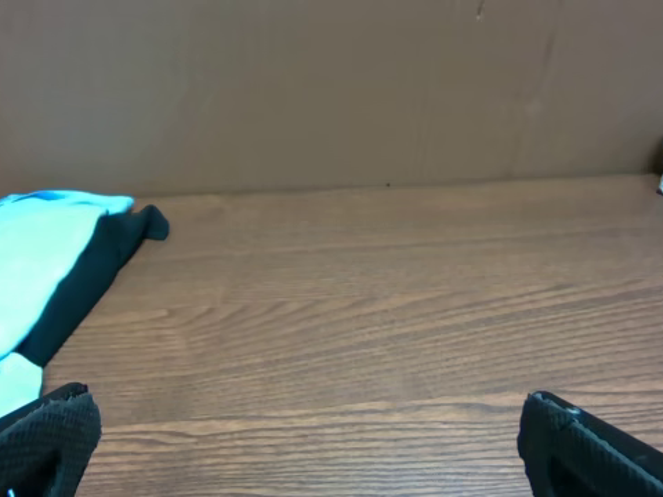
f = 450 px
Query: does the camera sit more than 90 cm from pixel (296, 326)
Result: no
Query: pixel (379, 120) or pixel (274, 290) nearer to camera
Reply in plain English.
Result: Looks like pixel (274, 290).
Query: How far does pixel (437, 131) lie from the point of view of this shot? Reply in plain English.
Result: The depth is 59.8 cm.
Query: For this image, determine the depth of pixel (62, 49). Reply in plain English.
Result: The depth is 48.1 cm.
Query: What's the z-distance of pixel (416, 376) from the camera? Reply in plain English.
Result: It's 33.0 cm away.
